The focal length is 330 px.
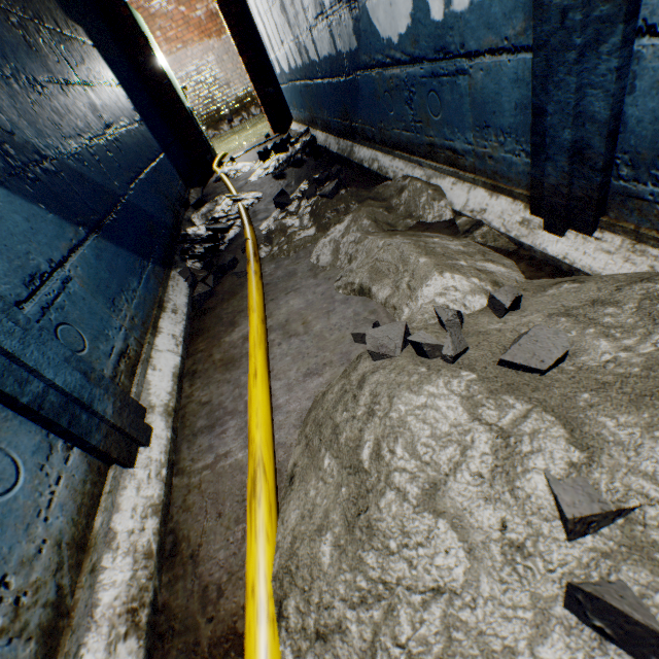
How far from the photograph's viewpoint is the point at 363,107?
2305mm

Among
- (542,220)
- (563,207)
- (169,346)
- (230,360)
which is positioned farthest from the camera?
(169,346)

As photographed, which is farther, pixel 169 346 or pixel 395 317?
pixel 169 346

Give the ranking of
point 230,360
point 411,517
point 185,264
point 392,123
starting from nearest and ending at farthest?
point 411,517 < point 230,360 < point 392,123 < point 185,264

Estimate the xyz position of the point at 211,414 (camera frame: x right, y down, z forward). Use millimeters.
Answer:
(-456, 329, 1274)

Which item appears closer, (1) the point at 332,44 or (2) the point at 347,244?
(2) the point at 347,244

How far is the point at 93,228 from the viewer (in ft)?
5.20

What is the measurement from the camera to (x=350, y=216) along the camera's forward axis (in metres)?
1.92

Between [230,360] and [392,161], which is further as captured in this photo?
[392,161]

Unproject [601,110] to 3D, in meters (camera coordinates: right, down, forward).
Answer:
(0.69, -0.55, 0.83)

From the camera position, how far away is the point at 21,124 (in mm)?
1438

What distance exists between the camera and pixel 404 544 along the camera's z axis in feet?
2.18

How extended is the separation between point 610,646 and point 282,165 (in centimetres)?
404

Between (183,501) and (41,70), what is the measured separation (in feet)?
8.11

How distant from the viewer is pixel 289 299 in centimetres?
167

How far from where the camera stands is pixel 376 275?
1.42m

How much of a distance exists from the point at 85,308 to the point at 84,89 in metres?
2.15

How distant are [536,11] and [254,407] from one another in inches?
54.5

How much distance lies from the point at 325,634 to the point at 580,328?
922 mm

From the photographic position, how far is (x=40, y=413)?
853mm

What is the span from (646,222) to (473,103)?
78 cm

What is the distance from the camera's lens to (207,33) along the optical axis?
807 cm

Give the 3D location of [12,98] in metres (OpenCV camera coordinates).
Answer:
(-1.42, -1.03, 1.47)
